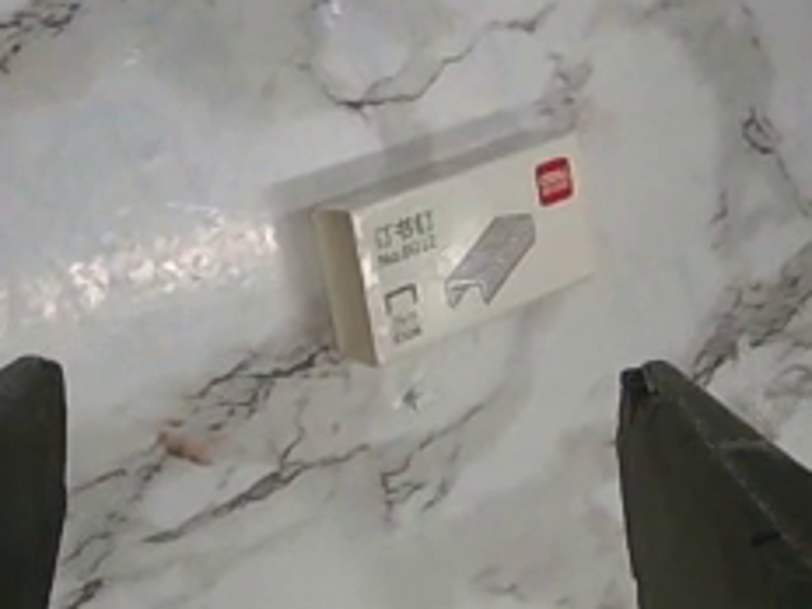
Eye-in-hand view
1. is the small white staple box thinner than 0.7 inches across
No.
